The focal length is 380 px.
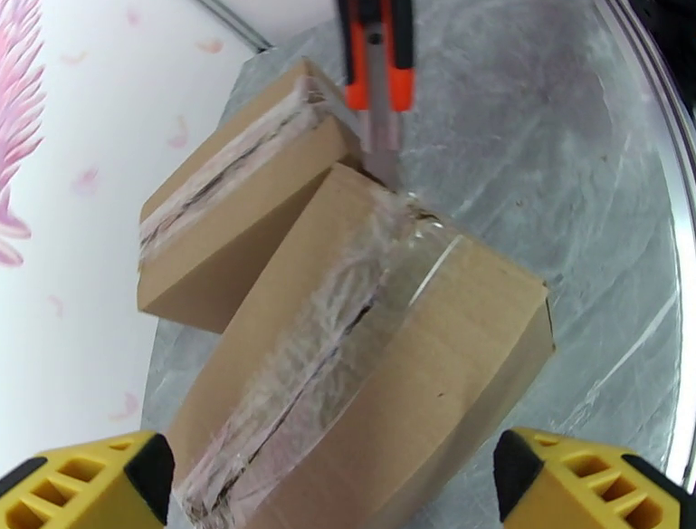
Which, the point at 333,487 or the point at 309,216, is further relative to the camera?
the point at 309,216

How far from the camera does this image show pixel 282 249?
210 mm

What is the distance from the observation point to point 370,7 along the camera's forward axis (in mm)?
132

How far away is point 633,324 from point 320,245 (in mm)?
239

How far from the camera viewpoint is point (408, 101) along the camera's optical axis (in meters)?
0.152

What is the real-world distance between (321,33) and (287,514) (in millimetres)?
708

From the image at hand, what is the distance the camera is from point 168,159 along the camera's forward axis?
1.995ft

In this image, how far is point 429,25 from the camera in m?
0.451

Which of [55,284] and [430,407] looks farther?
[55,284]

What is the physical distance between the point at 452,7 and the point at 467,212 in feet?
1.134

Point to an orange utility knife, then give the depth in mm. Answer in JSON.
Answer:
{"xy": [376, 49], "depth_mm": 144}

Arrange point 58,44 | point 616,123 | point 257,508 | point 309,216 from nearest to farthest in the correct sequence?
point 257,508 < point 309,216 < point 616,123 < point 58,44

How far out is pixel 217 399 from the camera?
7.94 inches

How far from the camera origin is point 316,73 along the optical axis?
0.265 metres

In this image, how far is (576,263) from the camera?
0.865 feet

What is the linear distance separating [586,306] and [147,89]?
2.364 feet

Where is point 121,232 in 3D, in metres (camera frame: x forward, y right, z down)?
(0.535, -0.366, -0.053)

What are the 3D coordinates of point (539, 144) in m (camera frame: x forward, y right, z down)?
(0.311, 0.182, -0.113)
